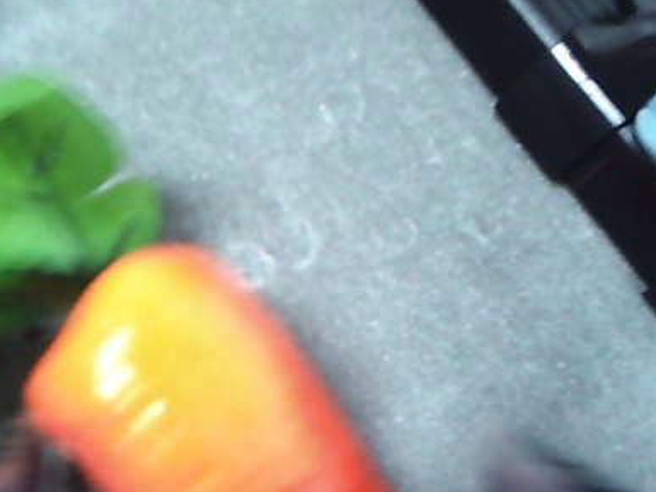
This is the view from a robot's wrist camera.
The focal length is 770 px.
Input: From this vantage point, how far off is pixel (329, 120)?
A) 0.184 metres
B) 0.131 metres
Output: A) 0.184 metres
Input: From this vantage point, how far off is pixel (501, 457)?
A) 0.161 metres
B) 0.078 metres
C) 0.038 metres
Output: A) 0.161 metres
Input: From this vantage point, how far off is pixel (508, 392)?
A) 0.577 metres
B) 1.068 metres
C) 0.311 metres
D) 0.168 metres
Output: D) 0.168 metres
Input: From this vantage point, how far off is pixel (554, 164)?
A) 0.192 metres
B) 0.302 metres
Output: A) 0.192 metres
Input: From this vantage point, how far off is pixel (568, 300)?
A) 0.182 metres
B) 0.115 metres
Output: A) 0.182 metres
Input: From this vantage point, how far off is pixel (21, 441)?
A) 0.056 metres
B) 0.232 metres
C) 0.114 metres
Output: C) 0.114 metres
